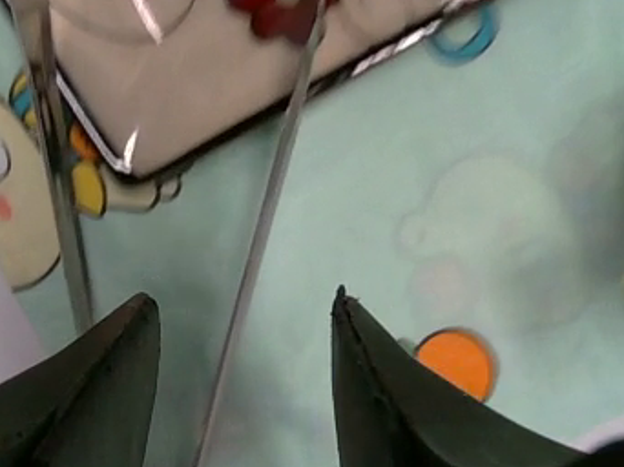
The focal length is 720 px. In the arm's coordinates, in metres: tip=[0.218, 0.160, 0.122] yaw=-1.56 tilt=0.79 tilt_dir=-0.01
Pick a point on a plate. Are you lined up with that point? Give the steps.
Plate: pixel (183, 11)
Where the gripper would land, going straight down: (248, 248)
Error right in the picture: about -0.022 m
Error up in the picture: about 0.081 m
Picture right, in the arm's axes = (cos(yaw), sin(yaw)) = (cos(-1.56), sin(-1.56)) = (0.011, -1.000)
Picture up, in the arm's axes = (-sin(yaw), cos(yaw)) = (1.000, 0.011)
Move = error right * picture right + error up * picture up = -0.022 * (0.011, -1.000) + 0.081 * (1.000, 0.011) = (0.081, 0.023) m
Target = tip + move = (0.218, 0.160) + (0.081, 0.023) = (0.299, 0.183) m
Distance to move = sqrt(0.081^2 + 0.023^2) = 0.084 m
Lined up (within 0.02 m)? 0.084 >= 0.02, so no
